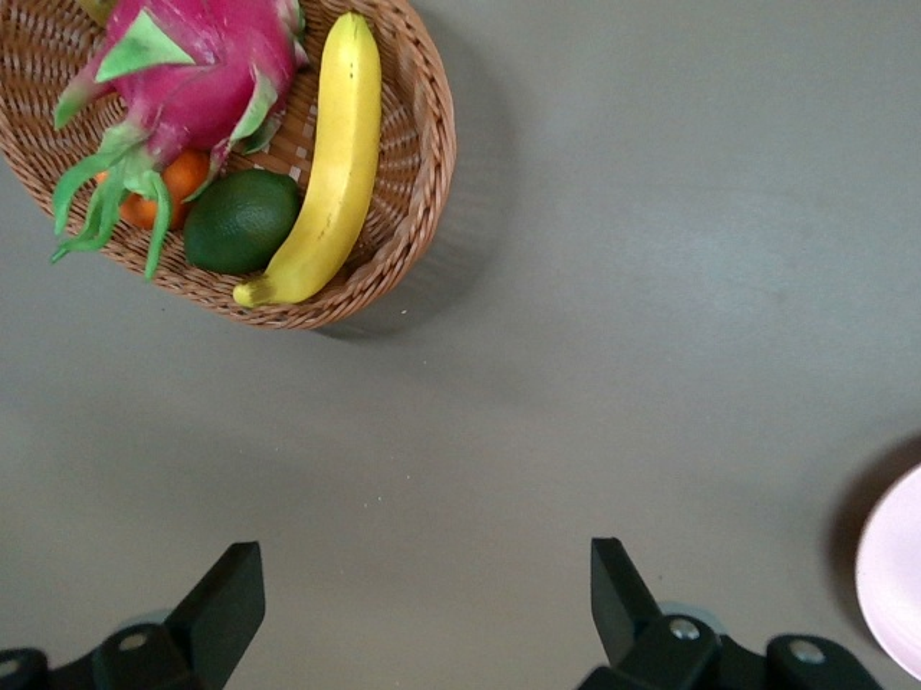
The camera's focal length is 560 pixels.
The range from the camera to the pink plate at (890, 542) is 38 cm.
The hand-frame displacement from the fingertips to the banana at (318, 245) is 8 cm to the left, 10 cm up and 22 cm forward.
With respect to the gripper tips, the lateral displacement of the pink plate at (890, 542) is 31 cm to the right.
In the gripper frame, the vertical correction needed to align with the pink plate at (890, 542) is 10 cm down.
